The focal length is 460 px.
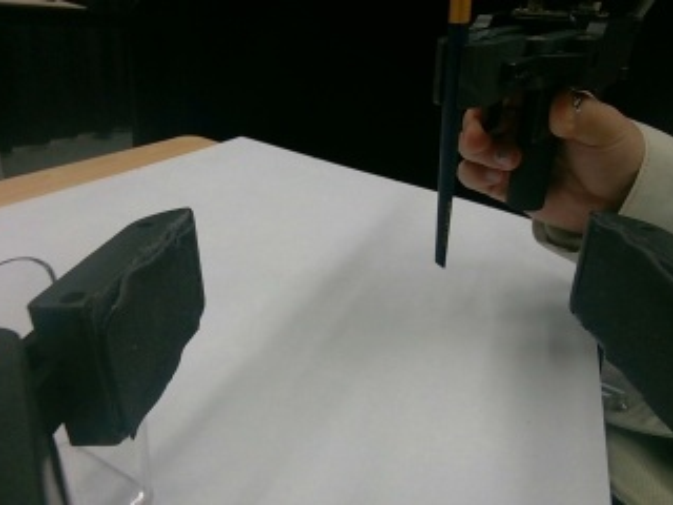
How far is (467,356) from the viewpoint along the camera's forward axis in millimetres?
318

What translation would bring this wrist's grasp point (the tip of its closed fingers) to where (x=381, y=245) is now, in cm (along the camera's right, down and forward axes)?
(3.1, -0.9, 33.9)

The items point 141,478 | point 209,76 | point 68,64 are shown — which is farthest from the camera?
point 68,64

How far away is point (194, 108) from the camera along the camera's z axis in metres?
1.34

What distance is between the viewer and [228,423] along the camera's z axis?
24.4 cm

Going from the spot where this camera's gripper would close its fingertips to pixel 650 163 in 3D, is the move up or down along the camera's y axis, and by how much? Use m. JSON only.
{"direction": "up", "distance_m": 0.053}

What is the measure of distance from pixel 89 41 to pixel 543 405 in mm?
2575

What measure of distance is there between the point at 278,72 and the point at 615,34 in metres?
1.03

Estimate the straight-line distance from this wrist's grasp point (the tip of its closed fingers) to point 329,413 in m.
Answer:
0.17

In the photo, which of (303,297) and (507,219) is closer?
(303,297)

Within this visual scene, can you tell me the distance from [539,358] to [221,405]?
0.22 meters

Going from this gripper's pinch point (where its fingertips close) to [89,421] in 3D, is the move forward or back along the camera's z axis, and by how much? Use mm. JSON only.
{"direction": "back", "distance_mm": 41}

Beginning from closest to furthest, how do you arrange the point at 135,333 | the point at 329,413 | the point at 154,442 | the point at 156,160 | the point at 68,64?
the point at 135,333 < the point at 154,442 < the point at 329,413 < the point at 156,160 < the point at 68,64

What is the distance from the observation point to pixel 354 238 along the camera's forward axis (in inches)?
17.88

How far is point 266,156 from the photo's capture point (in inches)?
25.11

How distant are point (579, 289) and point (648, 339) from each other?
0.02 meters

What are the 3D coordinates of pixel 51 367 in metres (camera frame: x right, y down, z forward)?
(-0.040, 0.016, 0.066)

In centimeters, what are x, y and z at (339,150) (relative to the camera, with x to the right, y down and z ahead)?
(0.9, -24.4, 109.3)

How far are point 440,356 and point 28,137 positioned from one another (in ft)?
7.95

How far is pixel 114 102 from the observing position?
2.43 m

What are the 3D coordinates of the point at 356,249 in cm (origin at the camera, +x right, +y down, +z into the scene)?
(2.0, -0.3, 43.7)

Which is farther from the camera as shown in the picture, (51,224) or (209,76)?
(209,76)

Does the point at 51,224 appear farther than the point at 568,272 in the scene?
No

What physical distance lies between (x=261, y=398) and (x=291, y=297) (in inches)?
4.11

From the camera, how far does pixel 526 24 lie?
23.5 cm

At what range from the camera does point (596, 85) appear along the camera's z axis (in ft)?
0.69

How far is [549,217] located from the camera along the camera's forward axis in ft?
0.96
